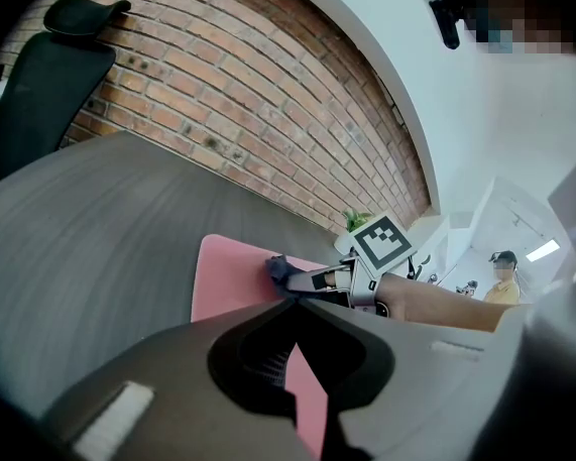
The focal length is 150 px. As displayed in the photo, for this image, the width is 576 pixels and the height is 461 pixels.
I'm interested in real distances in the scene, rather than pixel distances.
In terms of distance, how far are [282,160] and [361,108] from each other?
394 millimetres

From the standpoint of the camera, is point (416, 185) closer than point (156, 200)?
No

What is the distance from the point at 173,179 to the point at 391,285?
1.554 ft

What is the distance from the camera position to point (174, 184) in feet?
0.99

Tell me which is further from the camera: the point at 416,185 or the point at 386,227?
the point at 416,185

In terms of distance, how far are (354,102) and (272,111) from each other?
0.33m

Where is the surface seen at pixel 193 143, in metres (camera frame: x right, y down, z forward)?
(-0.312, -0.280, 0.412)

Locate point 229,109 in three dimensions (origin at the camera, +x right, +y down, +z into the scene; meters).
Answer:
(-0.188, -0.377, 0.383)

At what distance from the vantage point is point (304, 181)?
610 mm

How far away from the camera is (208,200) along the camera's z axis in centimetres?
34.8

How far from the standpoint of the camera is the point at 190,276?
18.4 centimetres

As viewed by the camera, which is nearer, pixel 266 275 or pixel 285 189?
pixel 266 275

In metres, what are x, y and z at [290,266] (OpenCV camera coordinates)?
(0.003, 0.063, 0.258)

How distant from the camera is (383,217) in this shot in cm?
17.2

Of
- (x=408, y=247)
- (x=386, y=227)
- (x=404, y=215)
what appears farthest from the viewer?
(x=404, y=215)

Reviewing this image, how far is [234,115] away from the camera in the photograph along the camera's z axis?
1.309 ft

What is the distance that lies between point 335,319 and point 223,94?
22.96 inches

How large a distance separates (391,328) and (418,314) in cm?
14.8

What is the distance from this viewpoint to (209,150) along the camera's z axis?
44.2 centimetres

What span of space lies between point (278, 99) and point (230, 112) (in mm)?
161

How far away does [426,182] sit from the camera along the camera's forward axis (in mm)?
773

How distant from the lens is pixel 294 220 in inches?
24.28

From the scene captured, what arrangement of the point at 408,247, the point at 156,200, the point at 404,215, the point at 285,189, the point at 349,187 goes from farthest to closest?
1. the point at 404,215
2. the point at 349,187
3. the point at 285,189
4. the point at 156,200
5. the point at 408,247
